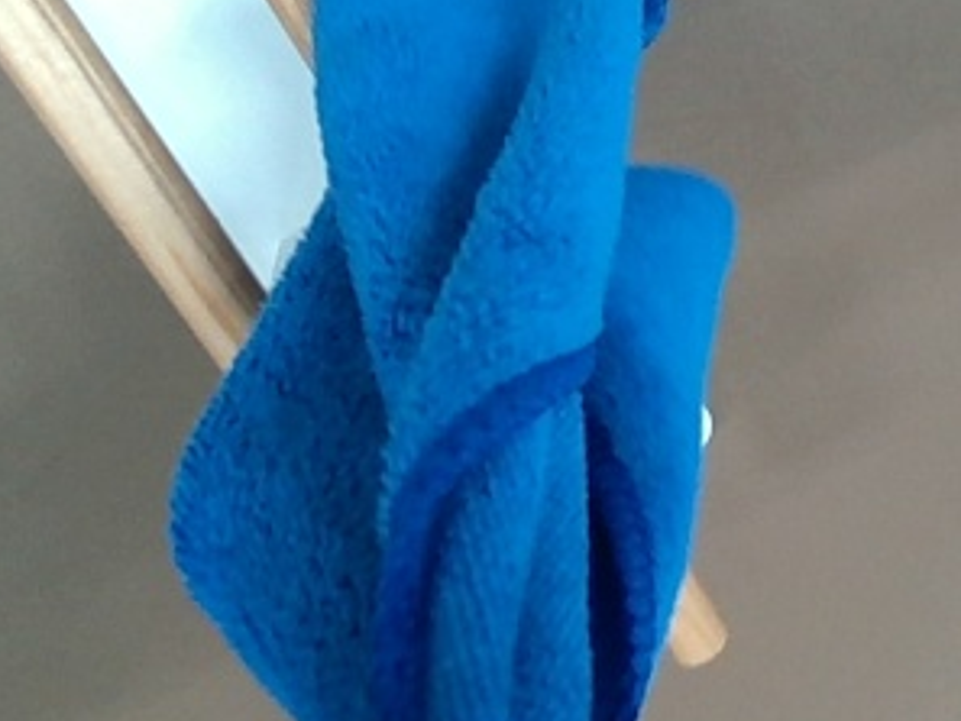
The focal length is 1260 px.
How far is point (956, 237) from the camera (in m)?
0.395
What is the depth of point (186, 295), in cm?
22.1
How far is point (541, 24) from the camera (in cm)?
16.7
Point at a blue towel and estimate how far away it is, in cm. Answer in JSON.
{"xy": [431, 518], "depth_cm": 13.3}
